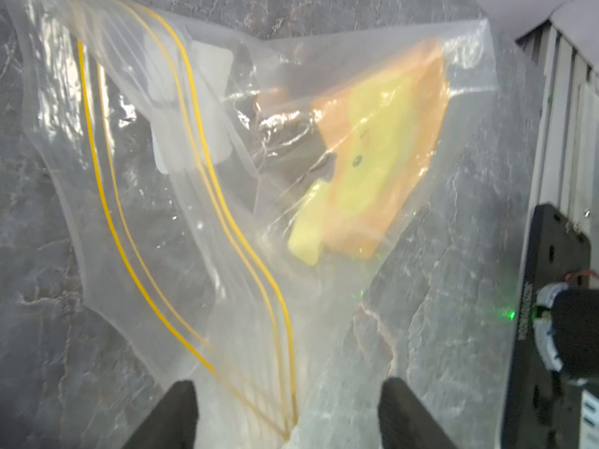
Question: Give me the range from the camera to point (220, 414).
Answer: 155 millimeters

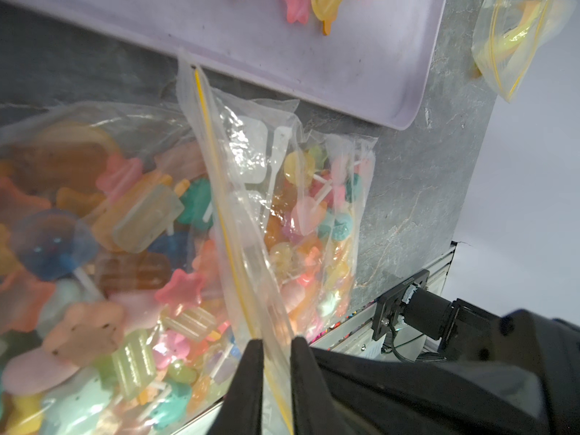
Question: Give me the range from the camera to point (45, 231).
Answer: 70 millimeters

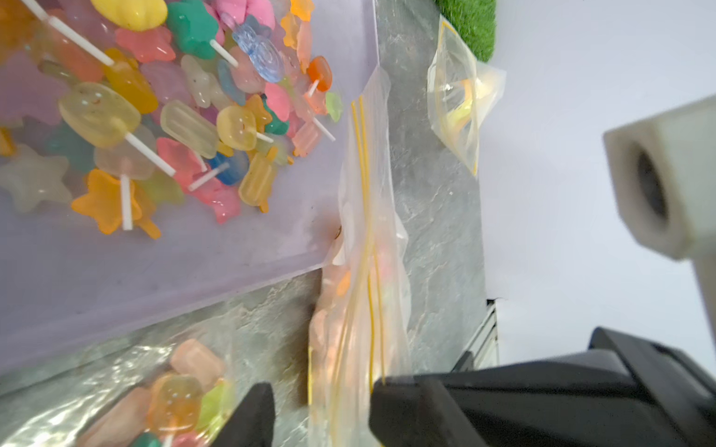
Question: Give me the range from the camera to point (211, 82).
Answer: 146 millimeters

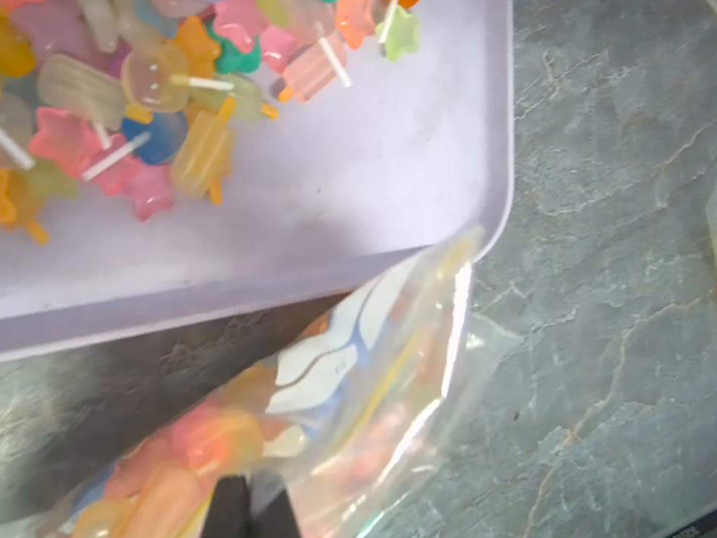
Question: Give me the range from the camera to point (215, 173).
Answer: 173 millimeters

